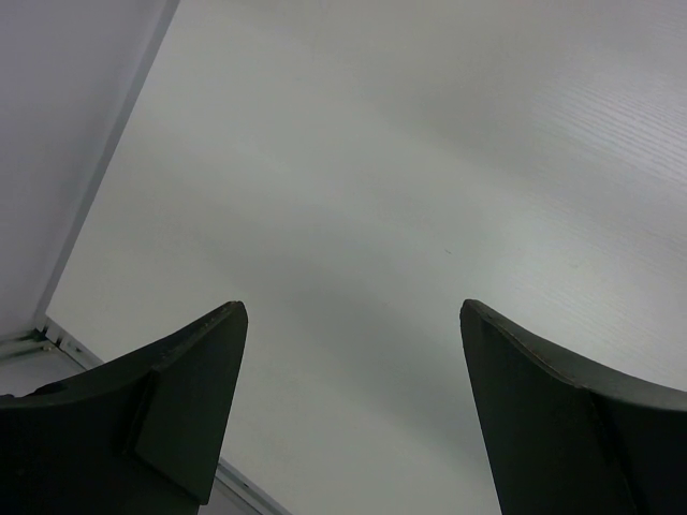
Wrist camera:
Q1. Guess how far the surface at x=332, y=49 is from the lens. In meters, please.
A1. 0.451 metres

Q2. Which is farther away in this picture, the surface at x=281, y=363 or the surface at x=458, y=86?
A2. the surface at x=281, y=363

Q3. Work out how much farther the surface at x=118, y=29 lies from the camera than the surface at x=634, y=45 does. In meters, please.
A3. 0.115 metres

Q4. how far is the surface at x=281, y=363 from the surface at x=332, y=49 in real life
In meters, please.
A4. 0.351 metres

